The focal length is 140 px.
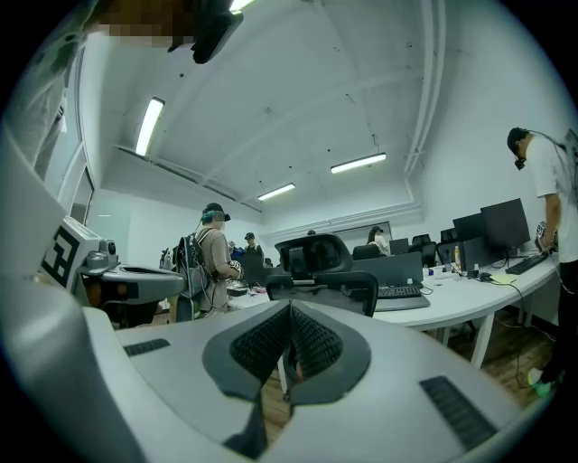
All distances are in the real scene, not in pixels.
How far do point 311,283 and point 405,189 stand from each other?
161.98 inches

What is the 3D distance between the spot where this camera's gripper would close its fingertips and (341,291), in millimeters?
441

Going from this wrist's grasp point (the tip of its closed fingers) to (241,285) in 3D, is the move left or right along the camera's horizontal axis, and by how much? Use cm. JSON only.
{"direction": "left", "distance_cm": 66.8}

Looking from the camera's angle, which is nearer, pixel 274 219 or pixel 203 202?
pixel 203 202

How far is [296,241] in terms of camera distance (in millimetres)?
512

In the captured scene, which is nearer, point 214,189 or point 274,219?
point 214,189

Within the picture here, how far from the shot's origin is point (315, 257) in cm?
51.6

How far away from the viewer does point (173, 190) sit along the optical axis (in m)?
2.872

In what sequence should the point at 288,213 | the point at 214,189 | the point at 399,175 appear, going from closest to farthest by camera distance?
the point at 399,175 < the point at 214,189 < the point at 288,213

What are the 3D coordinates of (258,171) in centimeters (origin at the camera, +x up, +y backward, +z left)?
(162.3, -351.1, 87.2)

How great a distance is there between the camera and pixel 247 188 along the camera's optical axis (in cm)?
424.6

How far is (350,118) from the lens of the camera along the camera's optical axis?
2054 mm

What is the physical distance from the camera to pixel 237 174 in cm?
350.8

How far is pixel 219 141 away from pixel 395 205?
442.3 centimetres

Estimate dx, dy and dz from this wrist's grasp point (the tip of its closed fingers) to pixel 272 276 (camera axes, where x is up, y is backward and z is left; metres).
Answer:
(-0.164, -0.523, 0.081)

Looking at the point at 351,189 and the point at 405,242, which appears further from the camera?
the point at 351,189

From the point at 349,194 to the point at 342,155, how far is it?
1.160 meters

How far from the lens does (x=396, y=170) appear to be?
3.058 meters

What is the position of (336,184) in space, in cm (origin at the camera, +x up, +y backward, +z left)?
(141.0, -397.3, -140.5)

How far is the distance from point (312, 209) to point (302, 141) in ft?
7.116

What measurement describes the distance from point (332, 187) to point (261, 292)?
3.722 meters

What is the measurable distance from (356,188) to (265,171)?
261.9cm

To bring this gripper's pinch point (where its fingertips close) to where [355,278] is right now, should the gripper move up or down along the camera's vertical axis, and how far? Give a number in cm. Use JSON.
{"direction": "down", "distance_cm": 11.2}

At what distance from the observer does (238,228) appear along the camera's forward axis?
14.578ft

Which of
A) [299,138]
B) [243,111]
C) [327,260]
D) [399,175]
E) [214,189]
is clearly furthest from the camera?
[214,189]

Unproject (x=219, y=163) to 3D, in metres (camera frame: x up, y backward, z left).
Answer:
(1.645, -2.912, 1.745)

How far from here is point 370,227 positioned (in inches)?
145.77
